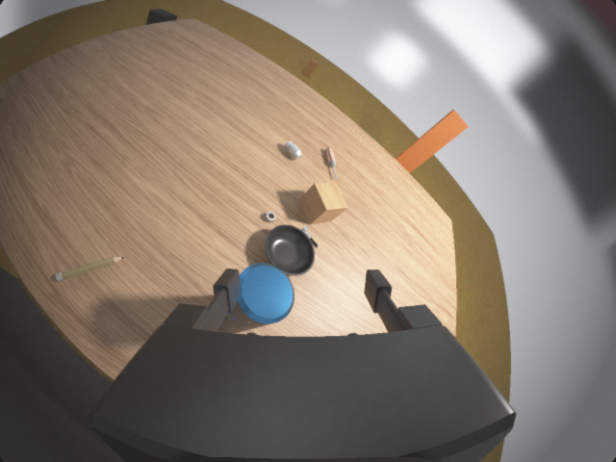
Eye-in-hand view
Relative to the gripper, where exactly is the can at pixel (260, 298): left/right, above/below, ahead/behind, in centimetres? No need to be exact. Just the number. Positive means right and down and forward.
[-3, +3, +3]
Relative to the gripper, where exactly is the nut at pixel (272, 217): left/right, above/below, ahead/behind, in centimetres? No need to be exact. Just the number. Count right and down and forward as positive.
[-5, +0, +25]
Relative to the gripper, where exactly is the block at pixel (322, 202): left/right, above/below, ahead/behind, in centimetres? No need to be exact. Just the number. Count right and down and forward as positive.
[+3, -2, +26]
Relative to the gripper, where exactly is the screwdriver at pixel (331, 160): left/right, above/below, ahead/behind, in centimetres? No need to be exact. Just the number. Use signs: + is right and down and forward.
[+7, -11, +42]
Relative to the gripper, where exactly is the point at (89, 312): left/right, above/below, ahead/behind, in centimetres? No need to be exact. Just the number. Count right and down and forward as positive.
[-25, +7, +2]
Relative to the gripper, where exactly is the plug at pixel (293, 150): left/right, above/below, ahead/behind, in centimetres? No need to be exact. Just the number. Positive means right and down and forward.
[-2, -12, +36]
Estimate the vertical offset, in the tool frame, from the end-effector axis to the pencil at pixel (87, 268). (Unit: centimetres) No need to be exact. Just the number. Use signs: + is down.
+2
